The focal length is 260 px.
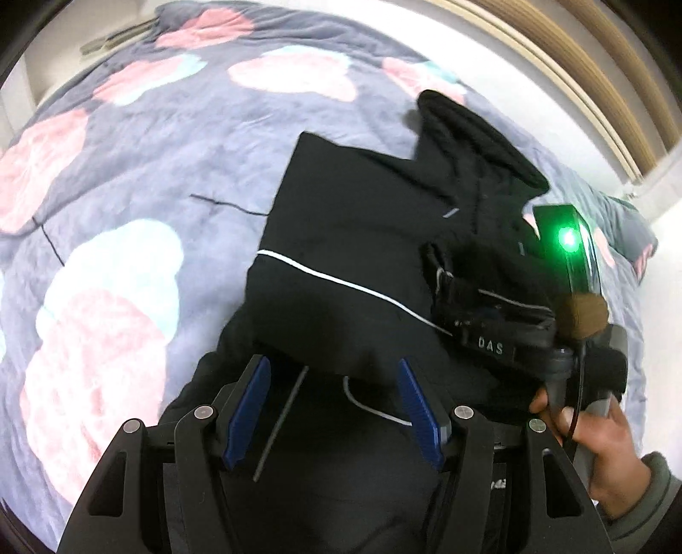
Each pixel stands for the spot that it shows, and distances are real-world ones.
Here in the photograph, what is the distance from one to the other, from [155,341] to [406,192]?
0.295m

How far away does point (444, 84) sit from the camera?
46.5 cm

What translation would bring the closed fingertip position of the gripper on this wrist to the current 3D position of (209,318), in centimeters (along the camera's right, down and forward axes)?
(-11.0, -1.0, 7.5)

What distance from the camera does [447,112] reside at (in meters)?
0.320

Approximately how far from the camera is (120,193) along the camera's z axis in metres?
0.201

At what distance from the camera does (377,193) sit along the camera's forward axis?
259 millimetres

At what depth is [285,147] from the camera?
26.1 cm

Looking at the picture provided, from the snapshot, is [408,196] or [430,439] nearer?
[430,439]

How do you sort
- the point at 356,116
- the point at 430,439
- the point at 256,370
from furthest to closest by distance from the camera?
the point at 356,116
the point at 256,370
the point at 430,439

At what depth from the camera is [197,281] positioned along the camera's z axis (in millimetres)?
212

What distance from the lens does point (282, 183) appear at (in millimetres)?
239

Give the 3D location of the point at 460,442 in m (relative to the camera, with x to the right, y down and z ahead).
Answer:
(0.037, 0.046, 0.064)

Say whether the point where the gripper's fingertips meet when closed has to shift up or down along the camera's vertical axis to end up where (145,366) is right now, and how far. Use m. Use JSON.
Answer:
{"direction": "down", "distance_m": 0.034}

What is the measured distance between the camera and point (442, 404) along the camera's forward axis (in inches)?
3.06

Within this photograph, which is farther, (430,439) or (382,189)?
(382,189)

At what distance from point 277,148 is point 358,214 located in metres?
0.121

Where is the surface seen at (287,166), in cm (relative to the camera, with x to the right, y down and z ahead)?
(-5.3, -12.5, 24.7)

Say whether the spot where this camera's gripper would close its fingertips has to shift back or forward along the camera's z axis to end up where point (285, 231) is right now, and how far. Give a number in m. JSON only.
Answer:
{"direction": "forward", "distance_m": 0.088}

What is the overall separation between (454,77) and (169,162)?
72.1 centimetres

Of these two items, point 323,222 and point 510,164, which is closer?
point 323,222

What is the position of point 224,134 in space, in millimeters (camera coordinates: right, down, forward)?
(-132, -179, 248)

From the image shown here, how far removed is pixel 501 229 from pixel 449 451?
1.083 ft

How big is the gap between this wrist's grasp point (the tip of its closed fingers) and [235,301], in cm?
12.3

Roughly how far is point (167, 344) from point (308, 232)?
0.159m

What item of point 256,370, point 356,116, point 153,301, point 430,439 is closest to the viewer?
point 430,439

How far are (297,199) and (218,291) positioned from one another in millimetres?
109

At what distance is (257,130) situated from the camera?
26.1cm
